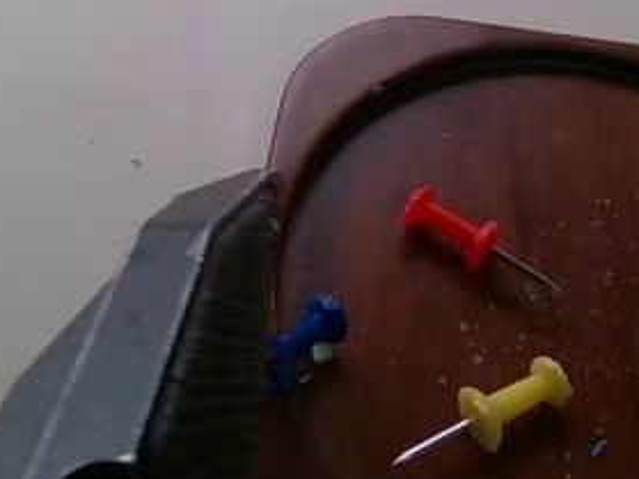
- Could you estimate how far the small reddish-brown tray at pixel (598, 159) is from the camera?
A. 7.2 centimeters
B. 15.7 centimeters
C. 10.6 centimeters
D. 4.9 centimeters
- B. 15.7 centimeters
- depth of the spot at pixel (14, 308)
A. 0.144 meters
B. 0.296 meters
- A. 0.144 meters
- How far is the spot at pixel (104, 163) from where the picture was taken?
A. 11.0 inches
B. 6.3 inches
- B. 6.3 inches
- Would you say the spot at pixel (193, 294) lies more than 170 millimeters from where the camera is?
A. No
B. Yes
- A. No
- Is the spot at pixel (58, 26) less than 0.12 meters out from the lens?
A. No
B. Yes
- A. No
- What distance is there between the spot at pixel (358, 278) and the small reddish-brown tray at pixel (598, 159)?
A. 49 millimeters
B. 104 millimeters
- A. 49 millimeters
